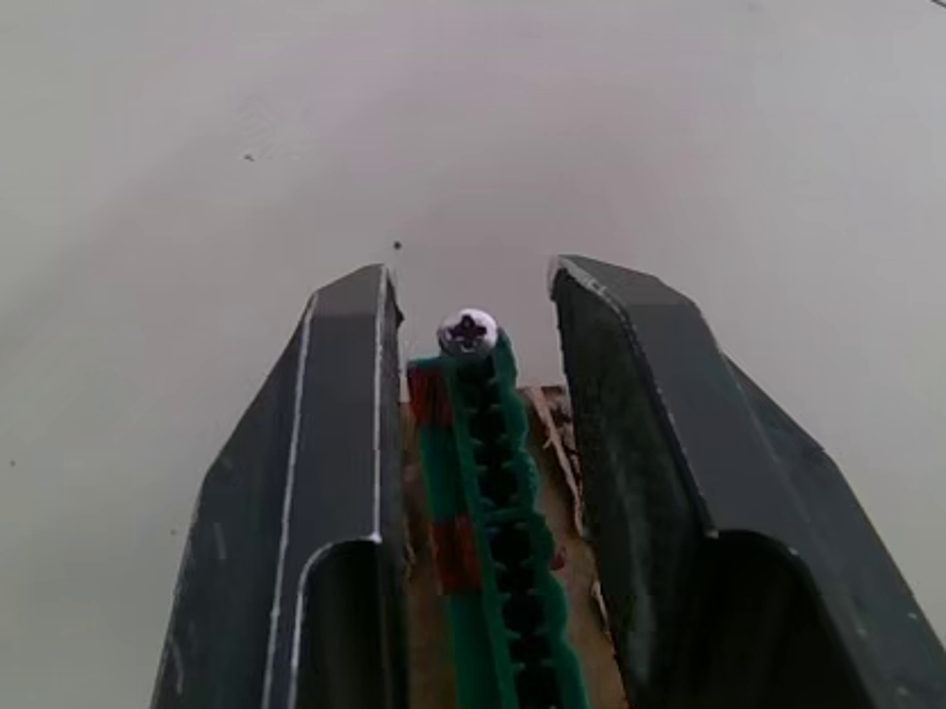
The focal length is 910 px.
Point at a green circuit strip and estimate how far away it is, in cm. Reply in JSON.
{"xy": [515, 664], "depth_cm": 8.9}
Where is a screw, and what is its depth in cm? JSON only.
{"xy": [469, 335], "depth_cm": 11.3}
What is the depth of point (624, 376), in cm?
7.3
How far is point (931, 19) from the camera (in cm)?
17.7
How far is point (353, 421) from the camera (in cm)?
6.7
